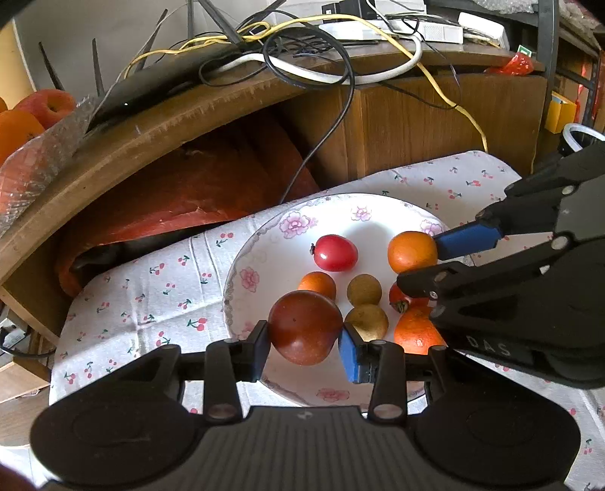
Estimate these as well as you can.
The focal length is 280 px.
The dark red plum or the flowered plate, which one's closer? The dark red plum.
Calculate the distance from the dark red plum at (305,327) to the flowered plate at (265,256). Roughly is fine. 0.11 m.
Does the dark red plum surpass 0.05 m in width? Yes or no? No.
